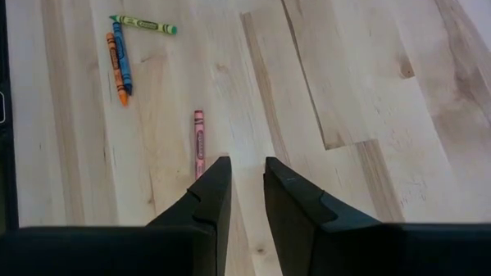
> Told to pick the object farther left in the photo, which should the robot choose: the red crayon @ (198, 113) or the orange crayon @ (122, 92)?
the orange crayon
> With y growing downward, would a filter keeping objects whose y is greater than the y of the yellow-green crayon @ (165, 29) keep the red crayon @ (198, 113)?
yes
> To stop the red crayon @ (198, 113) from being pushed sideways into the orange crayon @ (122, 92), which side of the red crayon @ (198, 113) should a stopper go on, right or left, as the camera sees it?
left
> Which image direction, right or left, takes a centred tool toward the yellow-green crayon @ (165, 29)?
left
